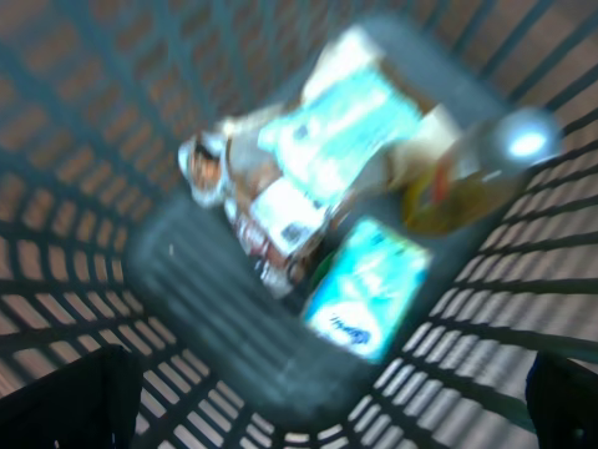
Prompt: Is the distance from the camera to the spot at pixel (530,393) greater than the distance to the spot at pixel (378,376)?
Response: No.

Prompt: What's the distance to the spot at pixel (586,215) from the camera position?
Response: Estimated at 236mm.

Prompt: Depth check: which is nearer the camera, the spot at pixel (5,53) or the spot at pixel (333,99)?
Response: The spot at pixel (5,53) sits closer.

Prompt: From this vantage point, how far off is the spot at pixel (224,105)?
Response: Roughly 325mm.

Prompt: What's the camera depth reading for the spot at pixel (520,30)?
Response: It's about 319mm away.

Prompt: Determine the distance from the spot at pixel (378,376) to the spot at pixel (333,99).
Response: Just about 227mm.

